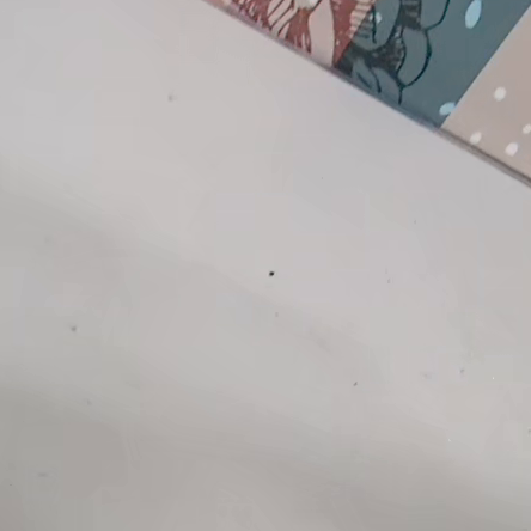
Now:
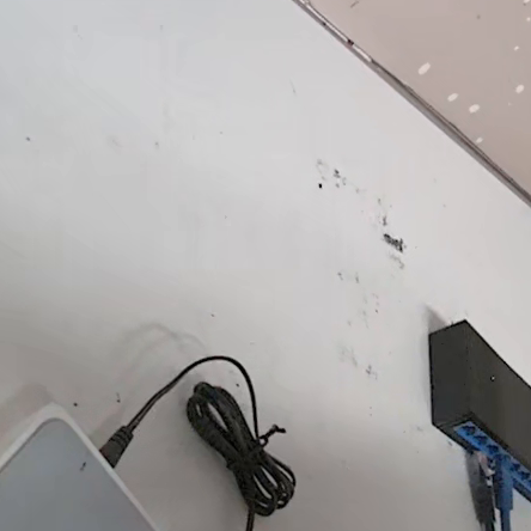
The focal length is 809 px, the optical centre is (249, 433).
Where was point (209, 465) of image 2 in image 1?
out of view
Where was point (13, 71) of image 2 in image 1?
[341, 327]
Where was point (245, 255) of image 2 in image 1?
out of view
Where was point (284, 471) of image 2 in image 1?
out of view
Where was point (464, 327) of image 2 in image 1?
out of view
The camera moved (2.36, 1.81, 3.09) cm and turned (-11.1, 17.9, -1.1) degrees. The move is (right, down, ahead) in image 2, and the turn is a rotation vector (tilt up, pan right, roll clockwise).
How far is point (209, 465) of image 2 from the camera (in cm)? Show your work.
Match in image 1: out of view, so can't triangulate
Estimated depth ≈ 34.5 cm
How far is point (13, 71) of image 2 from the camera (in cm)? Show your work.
Match in image 1: (341, 327)
Lens distortion: small, but non-square pixels can throw off triangulation
Estimated depth ≈ 32.5 cm
